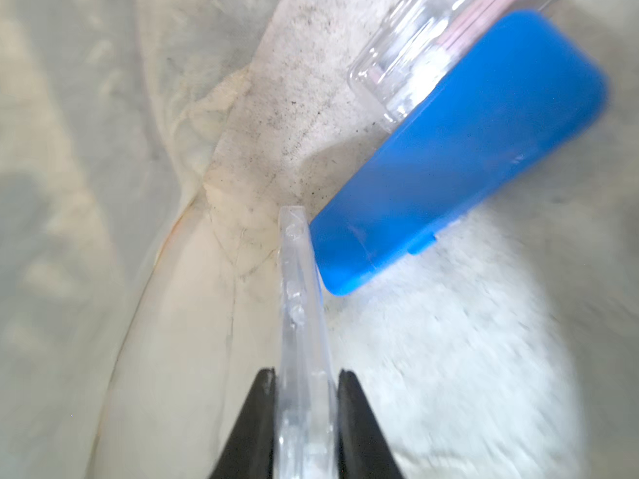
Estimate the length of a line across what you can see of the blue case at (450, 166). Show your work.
True span ≈ 4.2 cm
Opposite edges: (404, 120), (483, 199)
Span in the image = √((483 − 404)² + (199 − 120)²) = 112 px
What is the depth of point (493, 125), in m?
0.114
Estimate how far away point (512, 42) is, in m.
0.106
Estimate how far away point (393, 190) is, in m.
0.141
